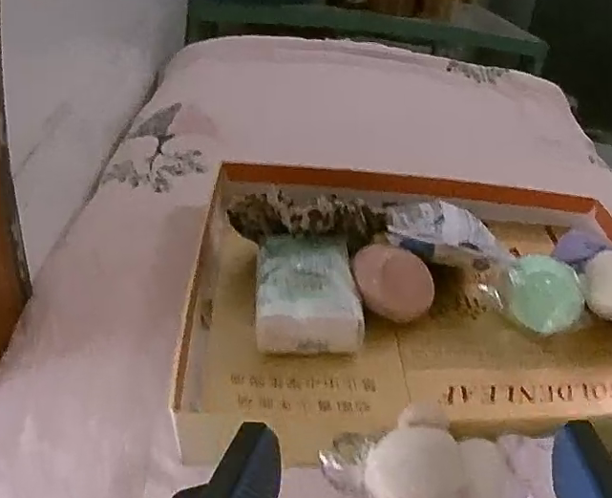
Can you tell how far the spot at (16,351) is from the camera? -> 0.29m
Can you tell how far the spot at (331,44) is from the camera? -> 0.78m
Can you tell how far the spot at (355,221) is from the camera? -> 0.33m
Can you tell how far the spot at (85,58) is from the camera? -> 0.43m
Can you tell how far the spot at (523,294) is from the camera? -> 0.32m
Can you tell how far the spot at (523,87) is from the camera? -> 0.78m
Is the spot at (283,326) less than 0.1m from the camera? -> no
need distance the spot at (355,221) to the spot at (523,294) -> 0.10m
